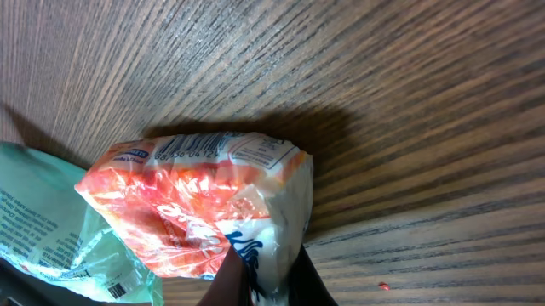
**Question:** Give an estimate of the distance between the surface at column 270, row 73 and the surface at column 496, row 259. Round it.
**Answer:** Just about 8 cm.

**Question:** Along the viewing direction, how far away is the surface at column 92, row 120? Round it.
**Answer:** 11 cm.

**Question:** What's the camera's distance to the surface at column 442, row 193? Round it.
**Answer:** The surface at column 442, row 193 sits about 7 cm away.

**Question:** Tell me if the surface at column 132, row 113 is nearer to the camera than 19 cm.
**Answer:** yep

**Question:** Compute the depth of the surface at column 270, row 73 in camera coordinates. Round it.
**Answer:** About 7 cm.

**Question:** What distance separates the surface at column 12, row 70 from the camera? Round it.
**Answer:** The surface at column 12, row 70 sits about 11 cm away.

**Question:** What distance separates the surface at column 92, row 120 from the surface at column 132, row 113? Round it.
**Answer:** I'd say 3 cm.

